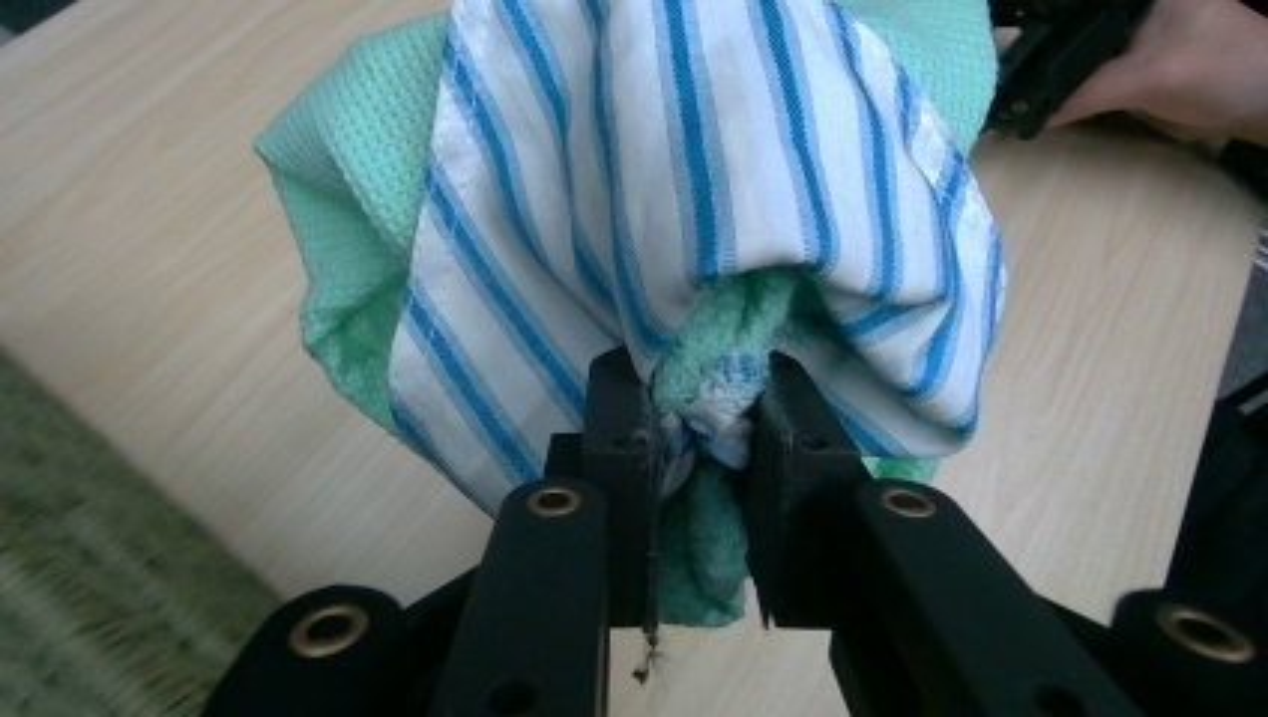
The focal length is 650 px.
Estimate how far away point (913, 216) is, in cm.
8.1
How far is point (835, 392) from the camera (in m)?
0.099
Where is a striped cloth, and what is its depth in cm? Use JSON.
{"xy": [689, 144], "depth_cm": 7.7}
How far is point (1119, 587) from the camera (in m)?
0.266
